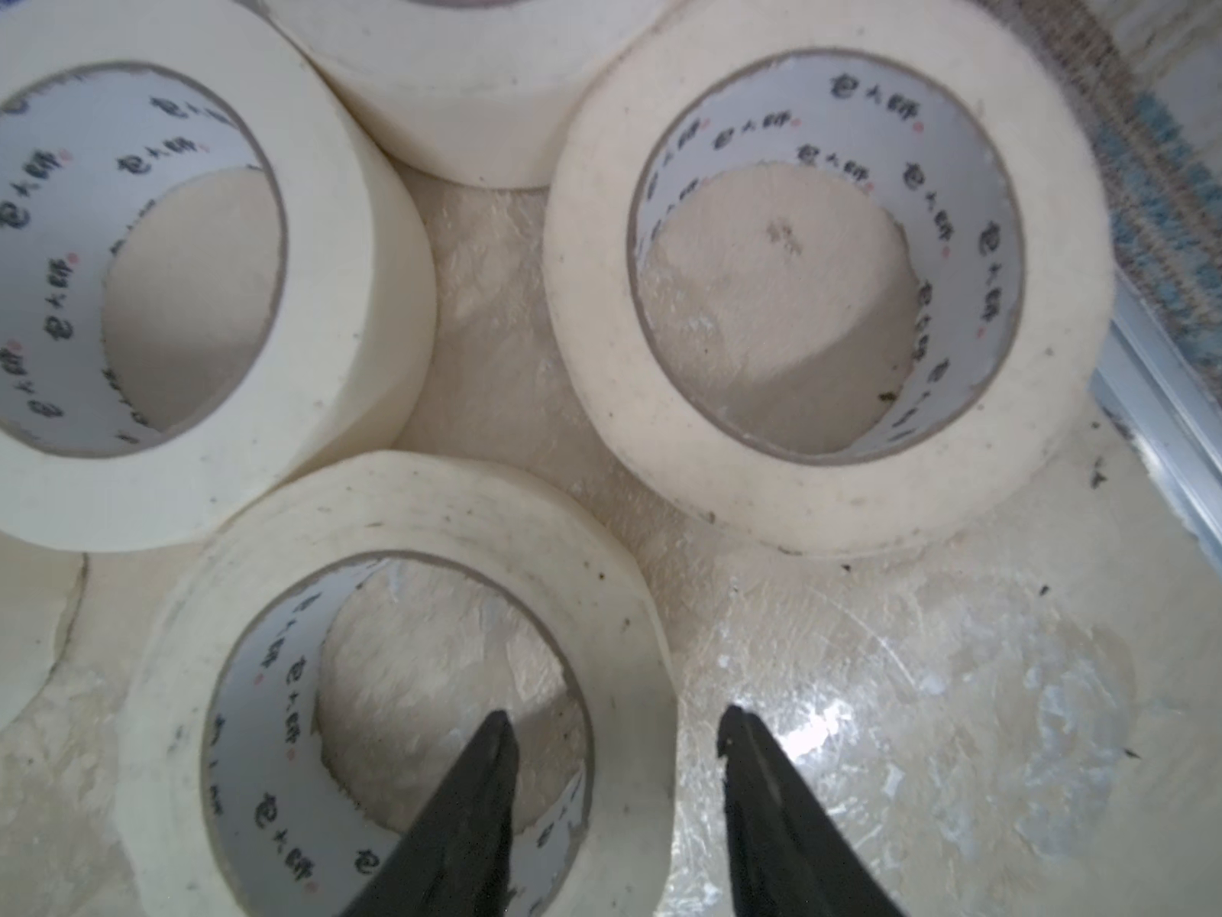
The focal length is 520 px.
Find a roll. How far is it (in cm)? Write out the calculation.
Pixel: (898, 93)
Edge pixels: (545, 277), (1111, 277)
Apparent size = 1111 - 545 = 566 px
Physical size ≈ 11.5 cm
Distance = focal length * physical size / apparent size = 520 * 11.5 / 566 = 10.6 cm
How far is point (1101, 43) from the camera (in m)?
0.157
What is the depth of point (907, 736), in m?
0.136
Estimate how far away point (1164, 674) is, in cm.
13.5
